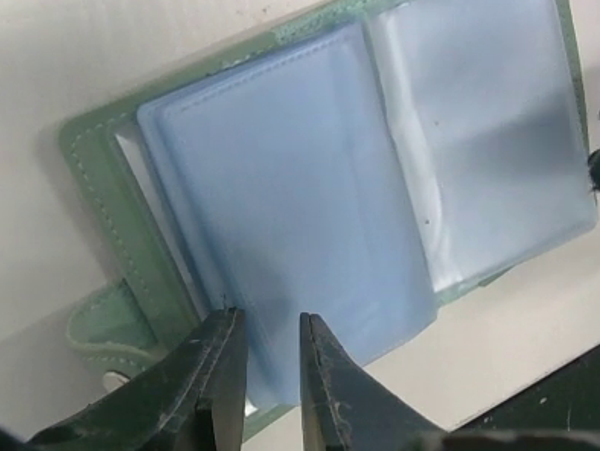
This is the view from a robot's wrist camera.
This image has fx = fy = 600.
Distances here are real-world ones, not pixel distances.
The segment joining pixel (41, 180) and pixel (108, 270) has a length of three centimetres.
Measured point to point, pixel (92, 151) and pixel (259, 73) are four centimetres apart.
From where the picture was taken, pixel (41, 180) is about thirteen centimetres away.
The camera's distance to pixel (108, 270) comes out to fourteen centimetres.
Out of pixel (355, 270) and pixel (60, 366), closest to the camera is pixel (60, 366).
